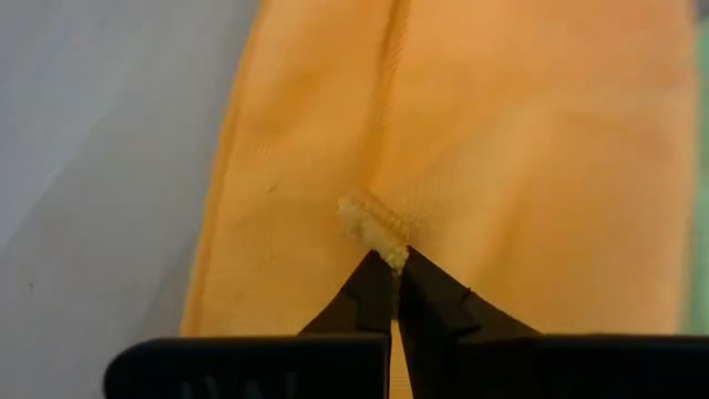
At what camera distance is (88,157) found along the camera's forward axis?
0.121 meters

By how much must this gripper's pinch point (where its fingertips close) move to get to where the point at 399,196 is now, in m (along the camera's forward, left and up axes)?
(0.018, -0.005, 0.021)

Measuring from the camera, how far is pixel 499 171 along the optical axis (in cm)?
13.6

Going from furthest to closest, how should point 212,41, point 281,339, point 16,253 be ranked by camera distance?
point 212,41, point 16,253, point 281,339

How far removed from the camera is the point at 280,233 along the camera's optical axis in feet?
0.407

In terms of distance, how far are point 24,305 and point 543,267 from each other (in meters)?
0.175

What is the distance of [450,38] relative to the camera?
14.3 cm

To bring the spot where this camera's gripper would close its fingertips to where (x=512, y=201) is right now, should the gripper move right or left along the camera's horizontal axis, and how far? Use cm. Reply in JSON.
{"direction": "right", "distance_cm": 4.9}

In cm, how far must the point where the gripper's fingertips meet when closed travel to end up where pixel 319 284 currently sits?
2.8

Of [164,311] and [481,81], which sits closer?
[164,311]

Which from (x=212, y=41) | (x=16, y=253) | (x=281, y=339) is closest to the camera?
(x=281, y=339)

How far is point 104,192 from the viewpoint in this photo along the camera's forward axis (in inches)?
4.74

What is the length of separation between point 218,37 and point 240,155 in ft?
0.163

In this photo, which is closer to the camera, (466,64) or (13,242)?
(13,242)

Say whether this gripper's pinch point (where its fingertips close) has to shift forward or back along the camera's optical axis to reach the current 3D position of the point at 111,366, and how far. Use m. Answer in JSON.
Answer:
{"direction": "back", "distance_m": 0.074}

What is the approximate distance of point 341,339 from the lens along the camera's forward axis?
3.5 cm

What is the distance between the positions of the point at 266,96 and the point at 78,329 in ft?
0.322

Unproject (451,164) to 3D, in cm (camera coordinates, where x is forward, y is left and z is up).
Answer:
(13.2, -3.5, 1.4)

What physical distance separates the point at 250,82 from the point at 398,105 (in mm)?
55

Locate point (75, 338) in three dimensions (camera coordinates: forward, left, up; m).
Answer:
(0.113, 0.090, -0.043)

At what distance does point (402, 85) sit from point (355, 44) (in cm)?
2.4

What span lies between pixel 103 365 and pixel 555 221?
0.541ft

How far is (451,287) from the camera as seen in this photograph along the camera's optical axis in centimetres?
7.6

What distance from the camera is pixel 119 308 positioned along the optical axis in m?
0.117

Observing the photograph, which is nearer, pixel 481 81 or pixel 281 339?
pixel 281 339

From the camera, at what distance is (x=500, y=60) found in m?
0.144

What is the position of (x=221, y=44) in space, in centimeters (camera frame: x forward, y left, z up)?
(13.6, 5.2, 6.0)
